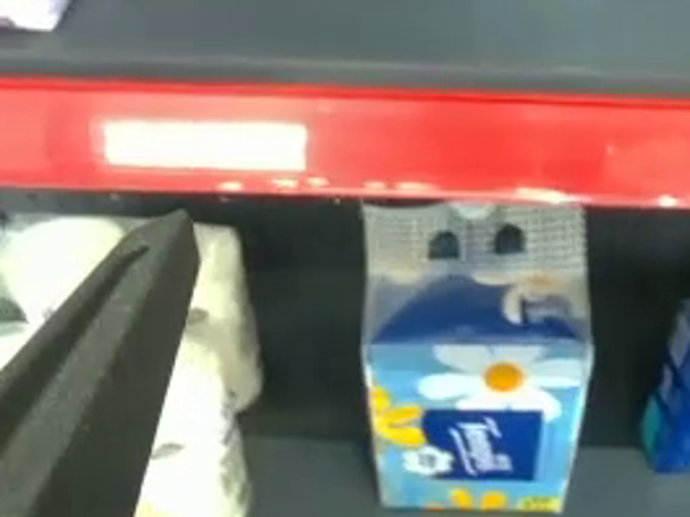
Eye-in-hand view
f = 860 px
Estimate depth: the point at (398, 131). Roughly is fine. Approximately 31 cm.
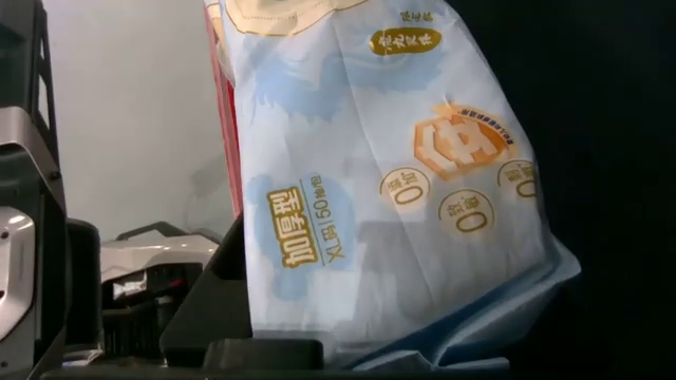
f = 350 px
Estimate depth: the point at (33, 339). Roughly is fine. Approximately 32 cm.
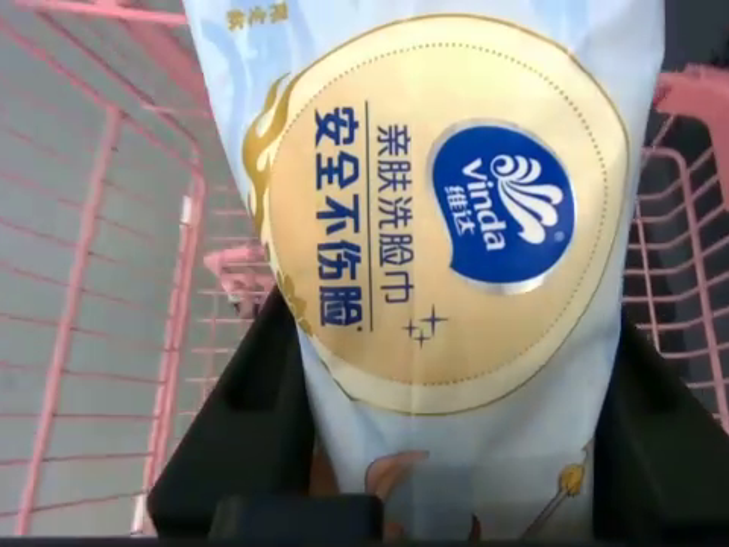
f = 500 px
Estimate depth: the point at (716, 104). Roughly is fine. Approximately 28 cm.
